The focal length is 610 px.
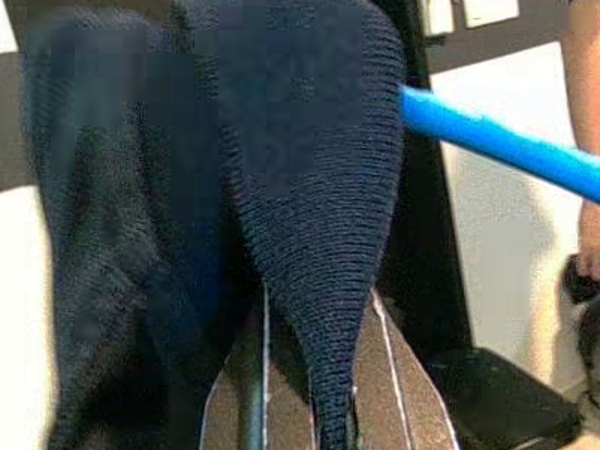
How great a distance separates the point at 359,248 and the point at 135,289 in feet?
0.118

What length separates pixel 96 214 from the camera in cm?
10.1

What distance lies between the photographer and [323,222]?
0.083m

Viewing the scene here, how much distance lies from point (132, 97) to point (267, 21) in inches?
1.24

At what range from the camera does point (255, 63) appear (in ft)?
0.306

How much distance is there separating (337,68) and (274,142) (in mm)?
16

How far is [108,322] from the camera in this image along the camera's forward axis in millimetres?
91

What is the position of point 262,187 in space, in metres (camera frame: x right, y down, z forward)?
(-0.006, -0.005, 0.086)

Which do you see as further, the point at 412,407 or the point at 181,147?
the point at 181,147

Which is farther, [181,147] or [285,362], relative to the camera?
[181,147]

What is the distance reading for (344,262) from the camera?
81mm

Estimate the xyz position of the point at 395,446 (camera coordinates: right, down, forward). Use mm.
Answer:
(10, 24, 69)

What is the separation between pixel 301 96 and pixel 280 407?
0.150 ft

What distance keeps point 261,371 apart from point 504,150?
61 millimetres

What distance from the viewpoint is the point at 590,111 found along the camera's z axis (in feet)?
3.466

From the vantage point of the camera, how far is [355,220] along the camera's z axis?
0.084 metres

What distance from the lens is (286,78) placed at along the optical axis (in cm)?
9.3

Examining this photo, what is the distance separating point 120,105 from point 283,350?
0.194 ft

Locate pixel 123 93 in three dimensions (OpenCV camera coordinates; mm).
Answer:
(-34, -25, 112)

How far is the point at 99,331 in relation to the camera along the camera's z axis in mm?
91
